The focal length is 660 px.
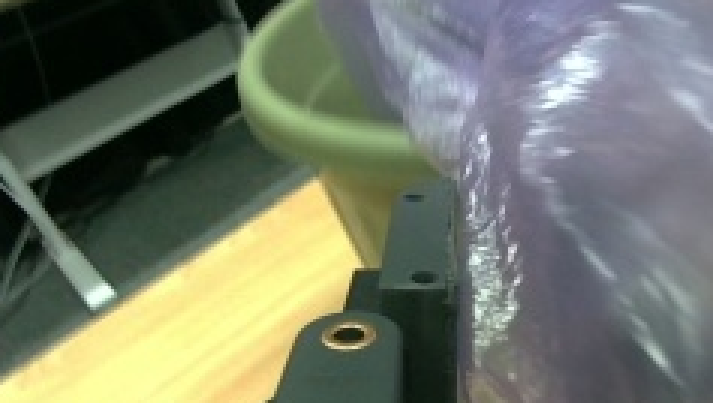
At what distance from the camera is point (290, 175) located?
1994 mm

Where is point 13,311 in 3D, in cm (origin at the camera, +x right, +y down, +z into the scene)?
(-87.0, 28.6, 180.4)

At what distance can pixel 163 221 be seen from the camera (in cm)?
197.8

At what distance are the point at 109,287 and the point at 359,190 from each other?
1.688 metres

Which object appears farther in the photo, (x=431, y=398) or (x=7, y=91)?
(x=7, y=91)

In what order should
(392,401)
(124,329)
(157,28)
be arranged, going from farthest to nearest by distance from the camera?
(157,28)
(124,329)
(392,401)

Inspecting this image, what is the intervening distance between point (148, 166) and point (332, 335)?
7.391ft

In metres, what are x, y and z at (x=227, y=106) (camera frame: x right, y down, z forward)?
(-0.433, -0.324, 2.355)

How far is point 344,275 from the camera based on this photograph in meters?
0.439

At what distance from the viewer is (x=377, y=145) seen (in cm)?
13.9

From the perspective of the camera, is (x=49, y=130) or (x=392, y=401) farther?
(x=49, y=130)

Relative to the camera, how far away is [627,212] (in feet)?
0.237

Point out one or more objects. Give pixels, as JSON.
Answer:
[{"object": "bucket", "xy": [293, 94]}]

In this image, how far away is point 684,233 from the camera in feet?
0.230

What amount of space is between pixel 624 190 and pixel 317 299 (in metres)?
0.364

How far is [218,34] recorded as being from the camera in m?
2.113

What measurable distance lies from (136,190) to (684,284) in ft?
7.332

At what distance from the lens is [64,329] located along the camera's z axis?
1.666m
